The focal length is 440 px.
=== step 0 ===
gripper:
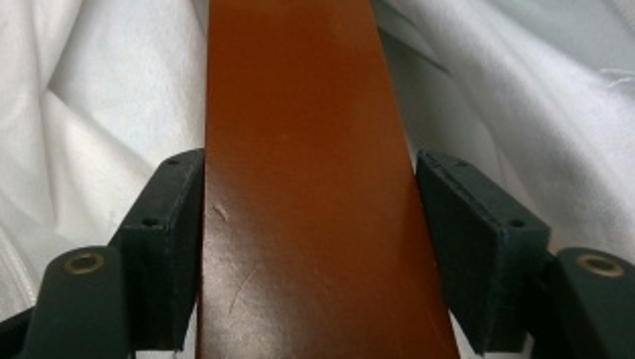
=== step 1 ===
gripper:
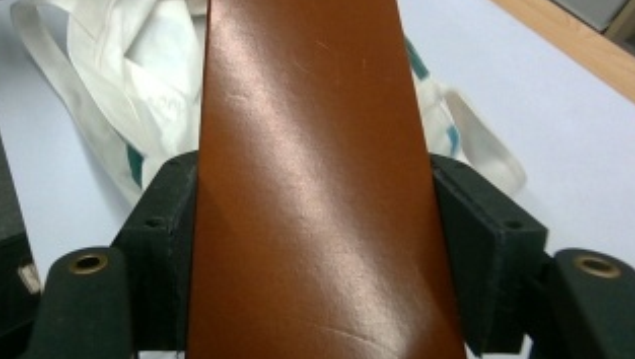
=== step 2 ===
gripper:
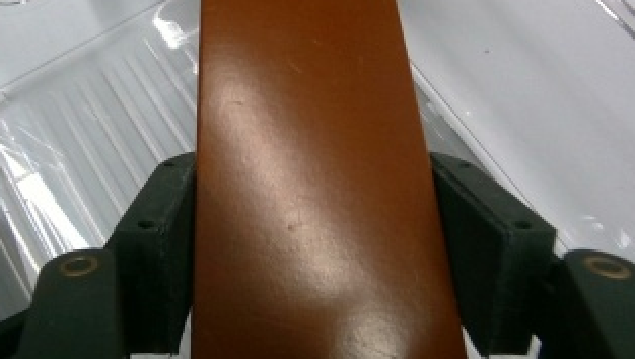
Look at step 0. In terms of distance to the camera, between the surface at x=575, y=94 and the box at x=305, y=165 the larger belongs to the surface at x=575, y=94.
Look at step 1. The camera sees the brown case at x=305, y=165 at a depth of 90 millimeters.
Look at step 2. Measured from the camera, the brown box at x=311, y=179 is 88 millimeters away.
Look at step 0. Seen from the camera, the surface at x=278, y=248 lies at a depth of 81 millimeters.
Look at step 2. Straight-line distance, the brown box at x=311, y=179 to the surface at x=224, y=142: 19 millimeters.
